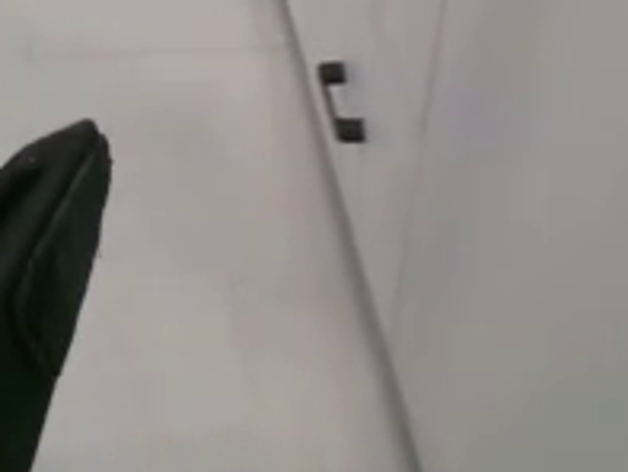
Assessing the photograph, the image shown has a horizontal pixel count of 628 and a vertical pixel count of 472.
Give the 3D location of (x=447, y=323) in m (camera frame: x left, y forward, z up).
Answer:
(-0.083, 0.640, -0.054)

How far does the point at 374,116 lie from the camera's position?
0.785m

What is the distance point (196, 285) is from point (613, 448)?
62.4cm

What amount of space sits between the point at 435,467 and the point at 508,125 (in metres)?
0.290

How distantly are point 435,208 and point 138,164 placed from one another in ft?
1.722

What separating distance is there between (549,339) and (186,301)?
54.5 centimetres

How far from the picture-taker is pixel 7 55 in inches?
49.05

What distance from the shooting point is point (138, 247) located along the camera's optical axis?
1014 mm

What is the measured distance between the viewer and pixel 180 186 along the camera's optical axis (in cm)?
107.5

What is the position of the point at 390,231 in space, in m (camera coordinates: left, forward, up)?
(-0.057, 0.762, 0.004)

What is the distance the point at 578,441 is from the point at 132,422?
0.513 metres

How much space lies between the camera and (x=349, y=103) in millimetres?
877

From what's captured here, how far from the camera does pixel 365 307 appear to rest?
943 mm

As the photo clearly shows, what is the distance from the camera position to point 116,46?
125.5cm

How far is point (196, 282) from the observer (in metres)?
0.979

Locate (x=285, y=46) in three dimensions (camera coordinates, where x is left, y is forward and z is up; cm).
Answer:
(3.3, 124.4, 22.9)

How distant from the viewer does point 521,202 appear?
1.613 feet

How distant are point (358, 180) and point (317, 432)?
0.208 meters
